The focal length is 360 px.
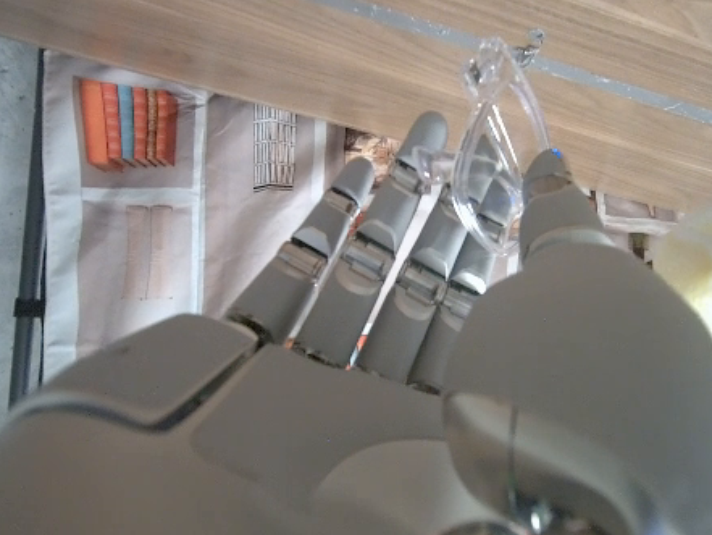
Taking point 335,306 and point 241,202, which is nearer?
point 335,306

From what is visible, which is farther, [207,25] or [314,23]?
[207,25]

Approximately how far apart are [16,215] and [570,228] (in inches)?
29.75

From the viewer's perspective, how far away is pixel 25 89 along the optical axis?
0.60 meters

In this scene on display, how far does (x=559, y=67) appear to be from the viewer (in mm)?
327

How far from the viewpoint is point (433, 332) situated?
11.2 centimetres

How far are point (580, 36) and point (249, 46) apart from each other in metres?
0.34

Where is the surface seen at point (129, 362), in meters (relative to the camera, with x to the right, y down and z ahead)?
(-0.037, 0.015, 0.067)

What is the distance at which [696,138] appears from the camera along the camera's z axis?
0.38 meters

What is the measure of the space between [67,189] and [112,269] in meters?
0.12

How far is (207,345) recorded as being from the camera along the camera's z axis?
74 mm

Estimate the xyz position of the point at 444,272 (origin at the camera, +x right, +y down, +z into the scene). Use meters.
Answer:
(0.031, 0.002, 0.120)

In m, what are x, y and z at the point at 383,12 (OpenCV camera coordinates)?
(0.027, -0.206, 0.324)

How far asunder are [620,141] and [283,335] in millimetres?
516

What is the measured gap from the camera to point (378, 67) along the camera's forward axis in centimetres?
40.4

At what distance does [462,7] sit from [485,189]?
250 millimetres

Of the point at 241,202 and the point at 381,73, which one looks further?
the point at 241,202

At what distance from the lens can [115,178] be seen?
1.990 ft

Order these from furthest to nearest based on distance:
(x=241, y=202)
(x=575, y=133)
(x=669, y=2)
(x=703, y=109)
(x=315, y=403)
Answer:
(x=241, y=202), (x=575, y=133), (x=703, y=109), (x=669, y=2), (x=315, y=403)

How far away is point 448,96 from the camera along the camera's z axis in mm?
426

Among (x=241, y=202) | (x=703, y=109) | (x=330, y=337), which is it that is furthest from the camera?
(x=241, y=202)

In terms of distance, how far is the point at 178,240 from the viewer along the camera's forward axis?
0.60 metres

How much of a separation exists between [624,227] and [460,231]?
2.183 feet
